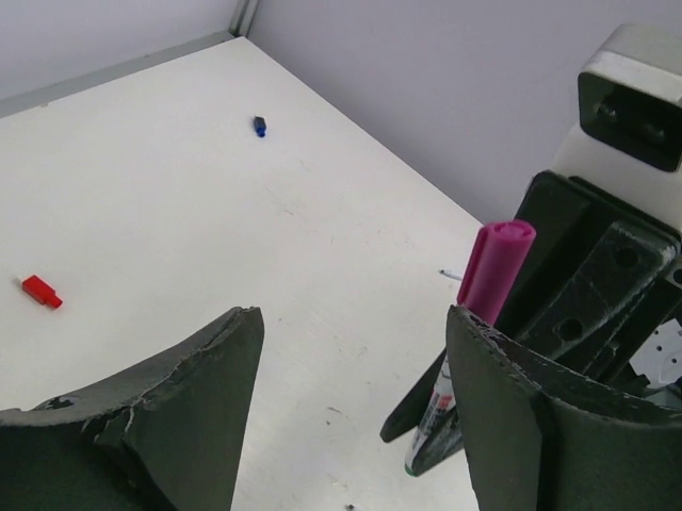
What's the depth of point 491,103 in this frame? It's about 29.8 inches away.
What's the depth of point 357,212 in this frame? It's about 26.7 inches away.
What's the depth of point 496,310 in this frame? It's about 5.5 inches away.
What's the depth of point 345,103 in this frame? It's about 33.9 inches away.
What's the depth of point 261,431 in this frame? It's about 16.7 inches away.
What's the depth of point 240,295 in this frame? It's about 19.8 inches away.
